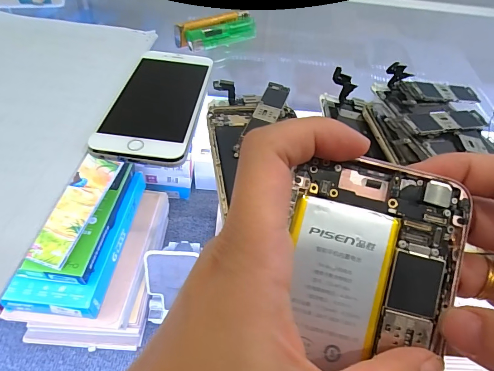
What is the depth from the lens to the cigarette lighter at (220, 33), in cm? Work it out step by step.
Edges: (187, 43), (256, 25)
Real size across the line of sight ≈ 7.0 cm
Size in the image = √((256 - 187)² + (43 - 25)²) = 71 px
Focal length ≈ 340 px
Depth = focal length · real size / size in the image = 340 · 7.0 / 71 = 33.5 cm
